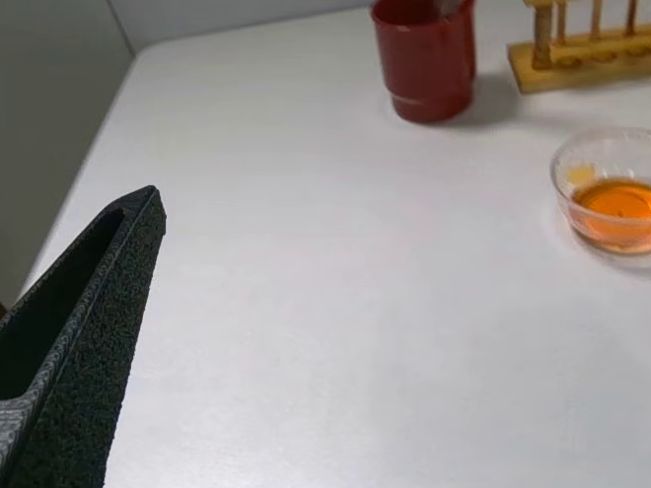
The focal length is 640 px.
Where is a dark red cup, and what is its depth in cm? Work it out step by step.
Pixel: (424, 40)
Edge pixels: (379, 52), (474, 51)
Span in pixels = sqrt((474 - 379)^2 + (52 - 51)^2) = 95 px
Real span ≈ 7.3 cm
Depth = focal length * real span / span in pixels = 640 * 7.3 / 95 = 49.2 cm
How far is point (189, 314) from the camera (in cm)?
41.9
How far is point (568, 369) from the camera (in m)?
0.341
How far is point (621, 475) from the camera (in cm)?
29.6
